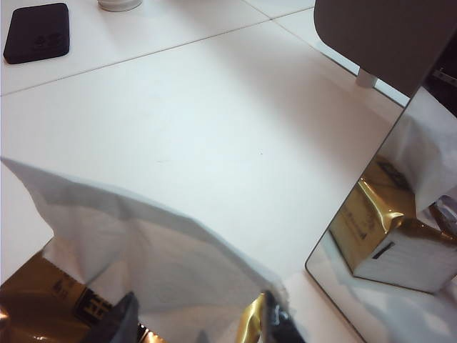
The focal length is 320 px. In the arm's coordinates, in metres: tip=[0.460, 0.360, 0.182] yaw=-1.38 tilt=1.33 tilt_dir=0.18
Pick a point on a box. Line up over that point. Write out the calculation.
Box: pixel (29, 300)
Where the gripper would land: below the image
Gap right in the image ≈ -0.093 m
Gap up in the image ≈ 0.026 m
Image right, in the arm's axes = (cos(yaw), sin(yaw)) = (cos(-1.38), sin(-1.38)) = (0.190, -0.982)
Image up, in the arm's axes = (-sin(yaw), cos(yaw)) = (0.982, 0.190)
Move = gap right * image right + gap up * image up = -0.093 * (0.190, -0.982) + 0.026 * (0.982, 0.190) = (0.008, 0.096) m
Target = tip + move = (0.460, 0.360) + (0.008, 0.096) = (0.468, 0.456) m
Distance to move = sqrt(0.008^2 + 0.096^2) = 0.096 m
Lined up to begin with (within 0.02 m)? 0.096 >= 0.02, so no
